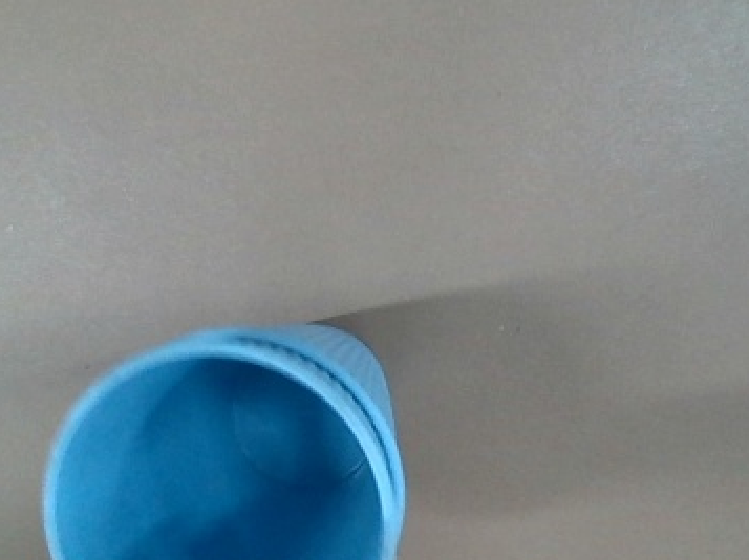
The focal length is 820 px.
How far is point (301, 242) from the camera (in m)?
0.301
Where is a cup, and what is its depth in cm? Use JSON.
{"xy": [233, 456], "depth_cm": 28.3}
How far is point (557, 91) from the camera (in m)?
0.283
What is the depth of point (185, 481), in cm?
24.8
